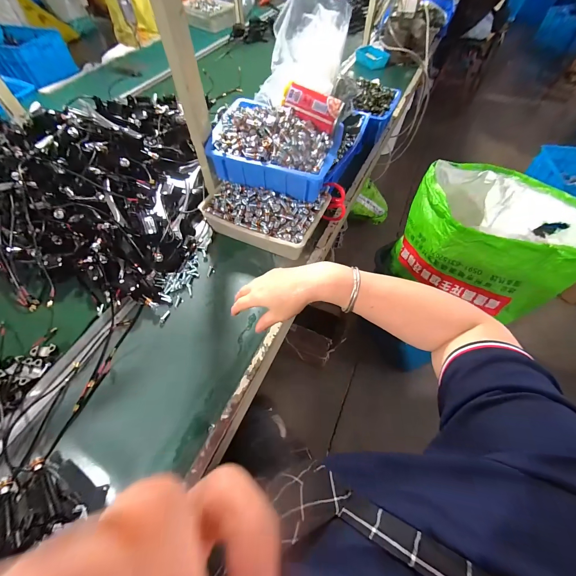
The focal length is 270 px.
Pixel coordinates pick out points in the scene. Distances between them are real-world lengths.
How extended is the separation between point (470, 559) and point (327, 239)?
53.4 centimetres

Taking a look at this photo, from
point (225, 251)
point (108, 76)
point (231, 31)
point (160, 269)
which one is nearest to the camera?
point (160, 269)

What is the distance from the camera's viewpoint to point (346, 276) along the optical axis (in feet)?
1.054

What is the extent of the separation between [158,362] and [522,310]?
33.33 inches

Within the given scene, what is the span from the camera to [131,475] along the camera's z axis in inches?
15.29

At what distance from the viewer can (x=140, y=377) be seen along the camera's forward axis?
45.5 cm

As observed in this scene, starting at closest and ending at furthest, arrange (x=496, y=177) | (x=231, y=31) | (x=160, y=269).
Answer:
(x=160, y=269) < (x=496, y=177) < (x=231, y=31)

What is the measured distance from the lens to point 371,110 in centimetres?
78.5

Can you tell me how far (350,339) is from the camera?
1.174m

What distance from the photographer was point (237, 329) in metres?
0.498

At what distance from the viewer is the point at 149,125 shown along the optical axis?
0.706 m

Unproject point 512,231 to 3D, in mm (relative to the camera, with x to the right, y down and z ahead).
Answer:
(645, -161, 770)

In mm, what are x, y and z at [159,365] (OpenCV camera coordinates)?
(-223, 135, 464)

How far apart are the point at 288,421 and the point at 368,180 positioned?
1309 mm

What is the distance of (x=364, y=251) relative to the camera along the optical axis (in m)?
1.431

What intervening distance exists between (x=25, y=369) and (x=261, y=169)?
21.37 inches

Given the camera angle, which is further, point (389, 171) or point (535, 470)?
point (389, 171)

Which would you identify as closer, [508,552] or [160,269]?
[508,552]

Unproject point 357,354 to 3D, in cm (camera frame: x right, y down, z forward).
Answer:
(30.1, 28.9, 116.6)

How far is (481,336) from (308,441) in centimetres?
101.9

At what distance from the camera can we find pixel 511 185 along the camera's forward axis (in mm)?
760

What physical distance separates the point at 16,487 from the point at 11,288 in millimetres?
379

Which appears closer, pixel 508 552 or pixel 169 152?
pixel 508 552
